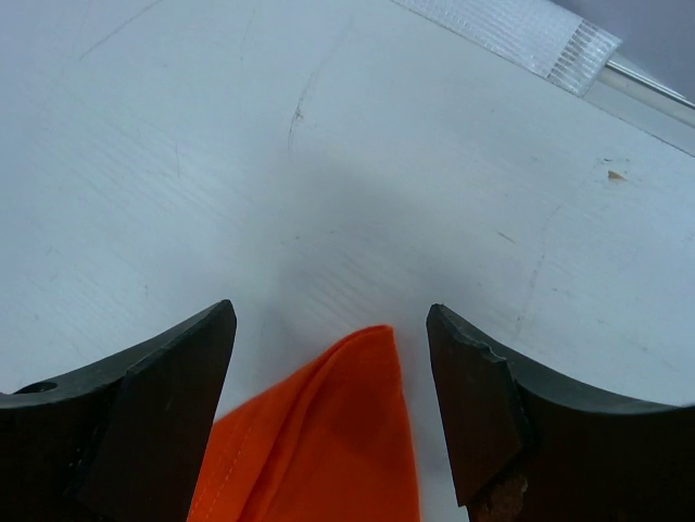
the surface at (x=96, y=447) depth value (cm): 6.8
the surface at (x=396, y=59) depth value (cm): 18.7
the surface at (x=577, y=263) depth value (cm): 16.5
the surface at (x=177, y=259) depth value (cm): 19.0
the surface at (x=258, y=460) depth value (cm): 16.6
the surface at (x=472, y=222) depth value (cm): 17.3
